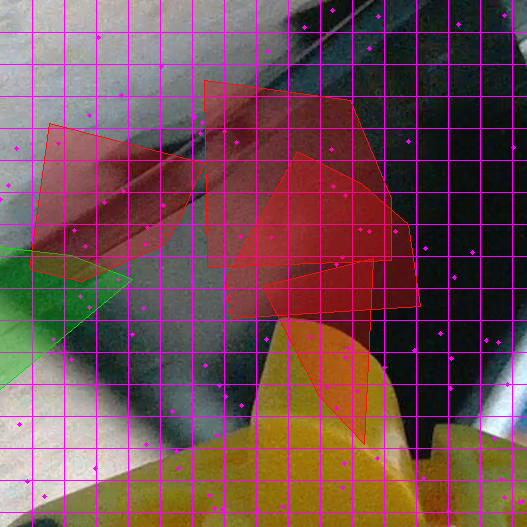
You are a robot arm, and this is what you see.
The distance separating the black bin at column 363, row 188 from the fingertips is seventeen centimetres.
